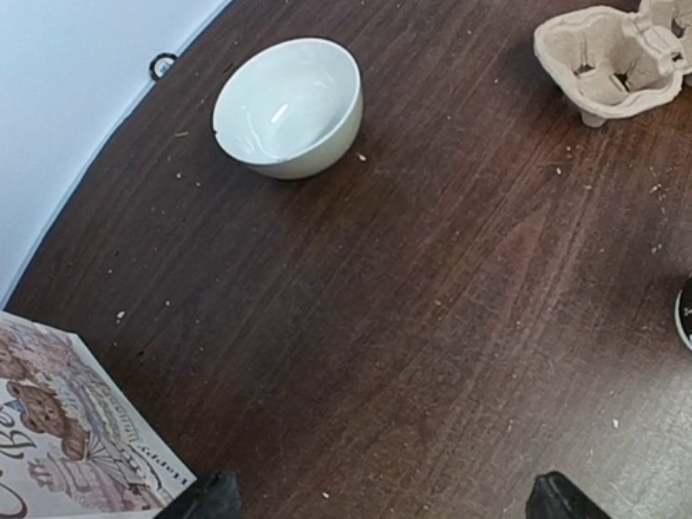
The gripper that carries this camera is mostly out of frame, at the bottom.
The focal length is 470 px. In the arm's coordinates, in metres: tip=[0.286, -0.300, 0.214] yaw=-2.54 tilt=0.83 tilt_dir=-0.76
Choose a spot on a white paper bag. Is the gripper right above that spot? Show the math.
White paper bag: pixel (21, 446)
Spot straight below the gripper: (455, 458)
Offset right in the image ≈ -0.203 m
Offset up in the image ≈ -0.009 m, after correcting for the viewing angle (in raw pixels, the point is above the landing spot)
Image right, in the arm's axes = (cos(yaw), sin(yaw)) = (cos(-2.54), sin(-2.54)) = (-0.824, -0.566)
Image up, in the arm's axes = (-sin(yaw), cos(yaw)) = (0.566, -0.824)
Move = offset right × image right + offset up × image up = -0.203 × (-0.824, -0.566) + (-0.009) × (0.566, -0.824) = (0.162, 0.122) m
New position = tip + move = (0.286, -0.300) + (0.162, 0.122) = (0.448, -0.178) m
Distance to move = √(0.162² + 0.122²) = 0.203 m
Lined up (within 0.02 m)? 0.203 ≥ 0.02, so no
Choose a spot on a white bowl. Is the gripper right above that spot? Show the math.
White bowl: pixel (287, 107)
Spot straight below the gripper: (455, 458)
Offset right in the image ≈ -0.120 m
Offset up in the image ≈ 0.268 m
Image right, in the arm's axes = (cos(yaw), sin(yaw)) = (cos(-2.54), sin(-2.54)) = (-0.824, -0.566)
Image up, in the arm's axes = (-sin(yaw), cos(yaw)) = (0.566, -0.824)
Move = offset right × image right + offset up × image up = -0.120 × (-0.824, -0.566) + 0.268 × (0.566, -0.824) = (0.251, -0.153) m
New position = tip + move = (0.286, -0.300) + (0.251, -0.153) = (0.537, -0.453) m
Distance to move = √(0.251² + (-0.153)²) = 0.294 m
Lined up (within 0.02 m)? 0.294 ≥ 0.02, so no
